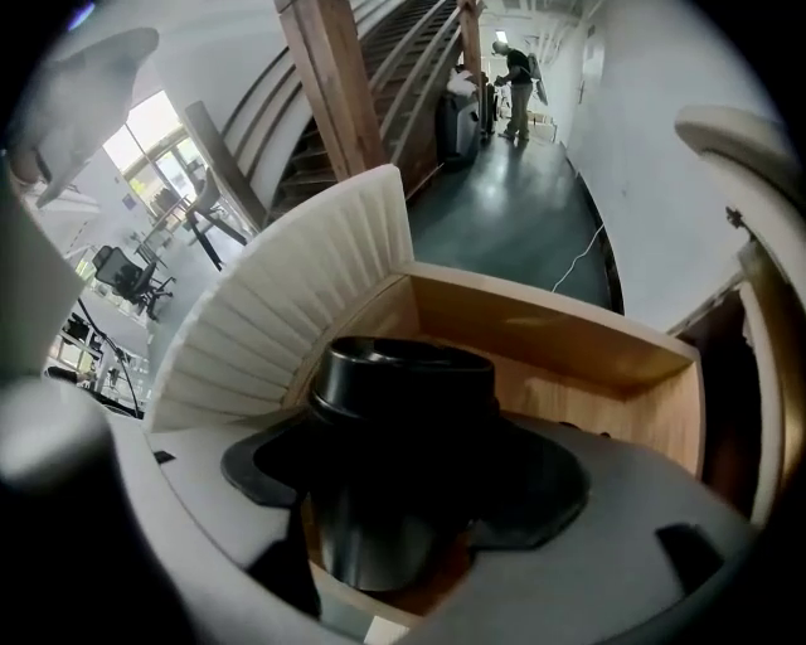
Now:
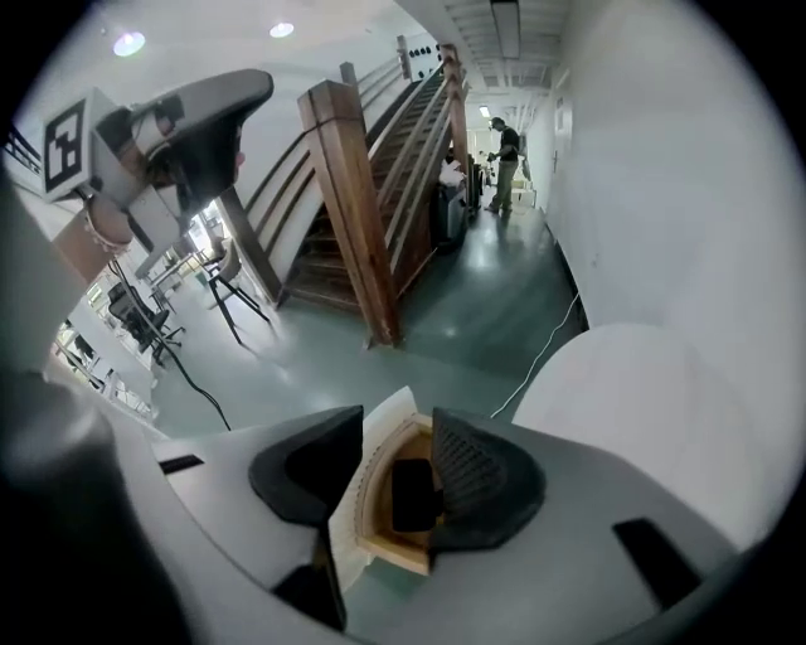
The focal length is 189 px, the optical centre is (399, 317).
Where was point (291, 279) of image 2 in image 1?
[277, 203]
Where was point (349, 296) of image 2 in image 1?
hidden
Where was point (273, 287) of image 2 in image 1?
[258, 215]
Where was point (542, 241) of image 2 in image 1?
[561, 173]
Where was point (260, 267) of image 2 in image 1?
[241, 194]
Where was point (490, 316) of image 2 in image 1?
[503, 237]
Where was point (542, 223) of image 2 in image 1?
[562, 156]
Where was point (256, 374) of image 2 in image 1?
hidden
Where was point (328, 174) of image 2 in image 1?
[306, 54]
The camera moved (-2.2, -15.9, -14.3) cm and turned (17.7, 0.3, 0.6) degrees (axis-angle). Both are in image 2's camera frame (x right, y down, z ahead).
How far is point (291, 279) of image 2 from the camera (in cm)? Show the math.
In image 1: (277, 203)
Lens distortion: too large to triangulate
Depth ≈ 189.8 cm
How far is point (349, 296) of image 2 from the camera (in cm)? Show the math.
In image 1: hidden, so can't triangulate
Depth ≈ 150.5 cm
